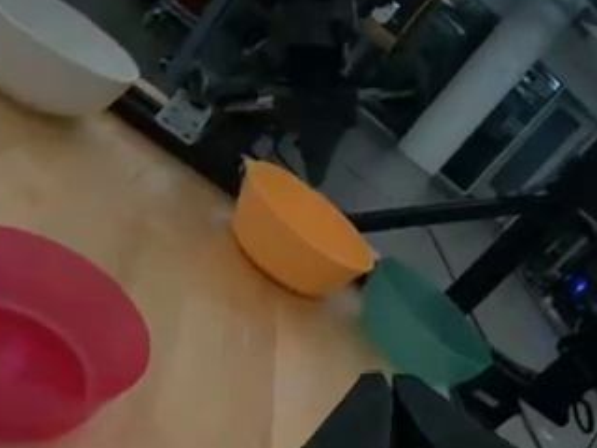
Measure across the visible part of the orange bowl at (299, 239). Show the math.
Actual size ~ 14.3 cm
Opposite edges: (241, 192), (352, 281)
Size in the image = sqrt((352 - 241)**2 + (281 - 192)**2) = 142 px
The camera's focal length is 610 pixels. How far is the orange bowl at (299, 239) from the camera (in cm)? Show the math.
Distance = focal length * actual size / size in the image = 610 * 14.3 / 142 = 61.4 cm
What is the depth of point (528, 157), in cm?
487.2
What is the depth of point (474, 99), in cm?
485.7
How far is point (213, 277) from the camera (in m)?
0.546
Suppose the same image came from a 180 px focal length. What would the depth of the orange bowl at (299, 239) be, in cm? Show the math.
Distance = focal length * actual size / size in the image = 180 * 14.3 / 142 = 18.1 cm
